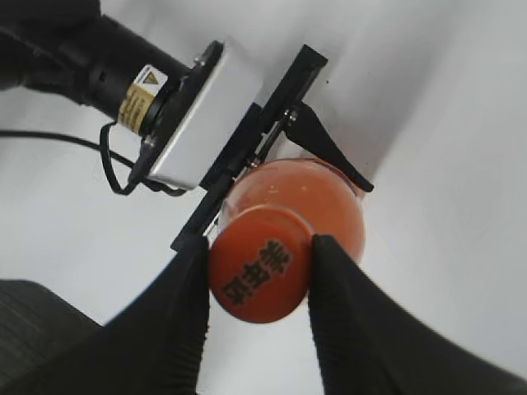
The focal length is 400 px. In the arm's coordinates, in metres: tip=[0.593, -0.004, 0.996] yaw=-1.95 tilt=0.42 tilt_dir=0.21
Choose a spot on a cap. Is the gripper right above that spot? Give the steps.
Cap: pixel (259, 274)
Where the gripper would land: (261, 268)
Offset right in the picture ~ 0.001 m
Offset up in the picture ~ 0.000 m
Picture right, in the arm's axes = (cos(yaw), sin(yaw)) = (cos(-1.95), sin(-1.95)) = (-0.370, -0.929)
Picture up, in the arm's axes = (-sin(yaw), cos(yaw)) = (0.929, -0.370)
Move = offset right * picture right + offset up * picture up = 0.001 * (-0.370, -0.929) + 0.000 * (0.929, -0.370) = (0.000, -0.001) m
Goal = tip + move = (0.593, -0.004) + (0.000, -0.001) = (0.593, -0.005) m
Distance to move = sqrt(0.000**2 + (-0.001)**2) = 0.001 m
Lined up (within 0.02 m)? 0.001 < 0.02, so yes
